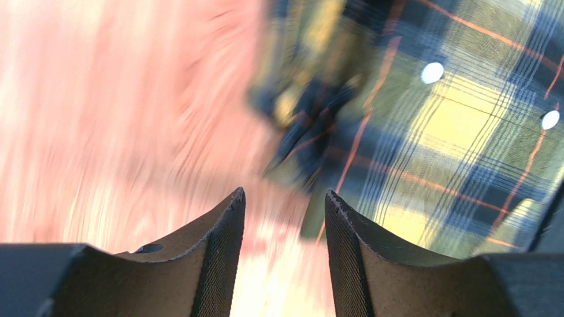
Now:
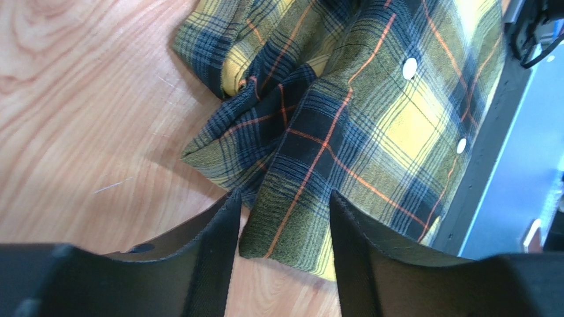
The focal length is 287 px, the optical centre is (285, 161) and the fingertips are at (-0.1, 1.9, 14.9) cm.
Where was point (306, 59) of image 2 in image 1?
[348, 78]
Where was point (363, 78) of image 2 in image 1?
[383, 95]
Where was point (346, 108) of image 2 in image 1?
[369, 123]
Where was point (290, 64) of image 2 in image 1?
[333, 88]
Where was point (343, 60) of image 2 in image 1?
[358, 89]
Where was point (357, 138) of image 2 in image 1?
[392, 141]
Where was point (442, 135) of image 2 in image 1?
[504, 118]
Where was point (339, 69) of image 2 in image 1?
[355, 96]
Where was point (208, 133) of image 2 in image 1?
[278, 156]
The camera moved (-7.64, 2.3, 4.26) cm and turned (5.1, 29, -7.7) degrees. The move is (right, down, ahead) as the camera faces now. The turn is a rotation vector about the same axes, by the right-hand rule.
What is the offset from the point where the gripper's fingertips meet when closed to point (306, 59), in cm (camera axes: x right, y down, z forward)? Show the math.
In image 1: (348, 78)
Lens distortion: small
Corrected for the turn = (348, 78) rotated by (-5.1, -29, 7.7) degrees = (209, 104)
Shift in x = 209 - 306 = -97 px
Pixels from centre = 209 - 285 = -76 px
Depth = (focal length * move right - pixels from centre * move ahead) / shift = (287 * (-7.64) - (-76) * 4.26) / (-97) = (-2192.68 - (-323.76)) / (-97) = -1868.92 / (-97) = 19.3 cm
Right of the camera = (x - centre x) * depth / focal length = (306 - 285) * 19.3 / 287 = 1.4 cm
Down from the camera = (y - centre y) * depth / focal length = (59 - 161) * 19.3 / 287 = -6.9 cm
Offset = (right, down, depth) - fingertips = (1.4, -6.9, 19.3) - (-0.1, 1.9, 14.9) = (1.5, -8.8, 4.4) cm
Between the fingers? no
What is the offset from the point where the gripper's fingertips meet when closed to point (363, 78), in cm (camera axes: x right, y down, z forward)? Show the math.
In image 1: (383, 95)
Lens distortion: small
Corrected for the turn = (383, 95) rotated by (-5.1, -29, 7.7) degrees = (239, 127)
Shift in x = 239 - 363 = -124 px
Pixels from centre = 239 - 285 = -46 px
Depth = (focal length * move right - pixels from centre * move ahead) / shift = (287 * (-7.64) - (-46) * 4.26) / (-124) = (-2192.68 - (-195.96)) / (-124) = -1996.72 / (-124) = 16.1 cm
Right of the camera = (x - centre x) * depth / focal length = (363 - 285) * 16.1 / 287 = 4.4 cm
Down from the camera = (y - centre y) * depth / focal length = (78 - 161) * 16.1 / 287 = -4.7 cm
Offset = (right, down, depth) - fingertips = (4.4, -4.7, 16.1) - (-0.1, 1.9, 14.9) = (4.5, -6.6, 1.2) cm
Between the fingers? no
